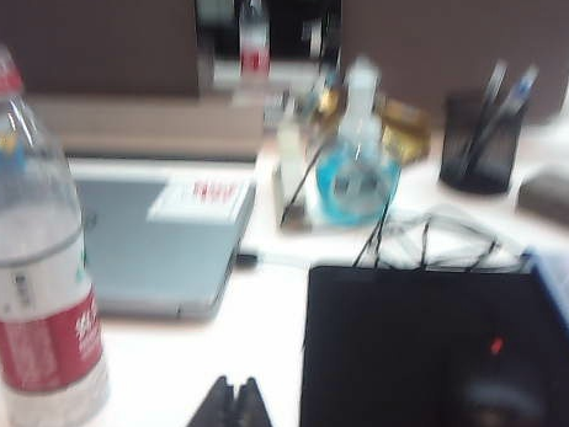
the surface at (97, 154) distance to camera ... 76.7cm
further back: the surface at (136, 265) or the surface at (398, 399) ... The surface at (136, 265)
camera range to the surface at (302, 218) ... 57.6cm
